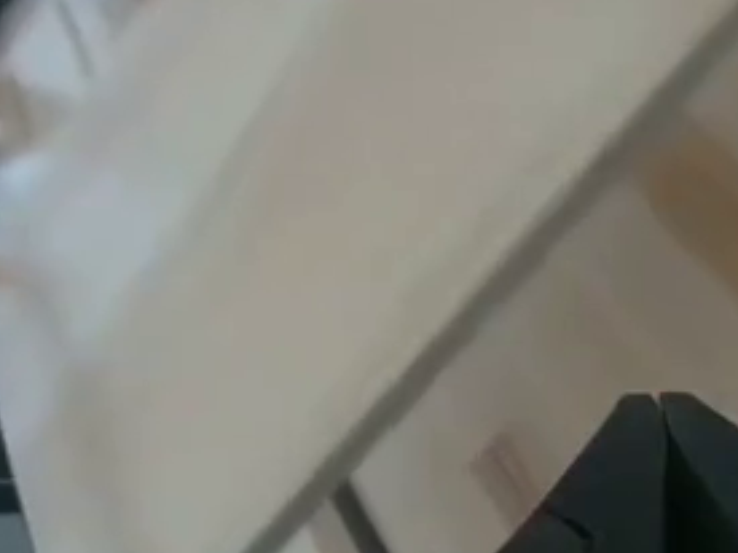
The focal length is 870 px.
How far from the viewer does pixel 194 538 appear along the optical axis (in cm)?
24.1

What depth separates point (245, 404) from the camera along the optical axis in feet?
0.79

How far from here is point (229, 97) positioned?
0.28m

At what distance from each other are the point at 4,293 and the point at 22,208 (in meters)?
0.03

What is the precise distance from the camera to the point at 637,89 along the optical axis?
0.577 ft

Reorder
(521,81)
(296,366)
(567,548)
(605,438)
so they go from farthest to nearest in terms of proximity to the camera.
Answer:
(296,366), (521,81), (605,438), (567,548)

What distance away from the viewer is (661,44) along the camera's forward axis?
0.573 feet

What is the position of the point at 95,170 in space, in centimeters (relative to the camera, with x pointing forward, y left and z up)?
(32.4, 9.0, 3.6)

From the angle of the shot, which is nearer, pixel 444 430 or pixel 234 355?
pixel 234 355

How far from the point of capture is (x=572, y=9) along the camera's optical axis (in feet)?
0.63

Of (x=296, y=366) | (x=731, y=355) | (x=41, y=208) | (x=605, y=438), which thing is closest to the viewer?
(x=605, y=438)

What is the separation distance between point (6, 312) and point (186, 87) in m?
0.11

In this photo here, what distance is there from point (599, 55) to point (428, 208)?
5.5 centimetres

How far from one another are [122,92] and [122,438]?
122 mm

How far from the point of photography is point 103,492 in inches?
10.76

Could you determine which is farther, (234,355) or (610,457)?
(234,355)

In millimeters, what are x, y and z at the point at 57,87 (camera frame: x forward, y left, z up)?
(701, 221, 139)

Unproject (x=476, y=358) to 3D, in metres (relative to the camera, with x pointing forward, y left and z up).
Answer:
(0.369, -0.046, -0.035)

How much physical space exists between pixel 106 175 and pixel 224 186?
6.5cm

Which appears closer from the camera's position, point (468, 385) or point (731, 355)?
point (731, 355)

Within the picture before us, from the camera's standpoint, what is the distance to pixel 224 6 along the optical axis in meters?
0.29

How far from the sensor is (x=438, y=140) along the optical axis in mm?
214

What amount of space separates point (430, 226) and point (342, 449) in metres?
0.06
